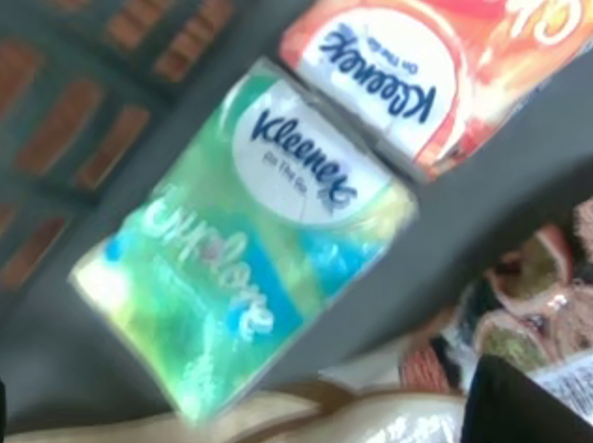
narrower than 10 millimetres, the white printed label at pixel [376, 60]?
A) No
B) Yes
A)
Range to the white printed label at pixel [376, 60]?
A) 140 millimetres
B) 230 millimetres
A)
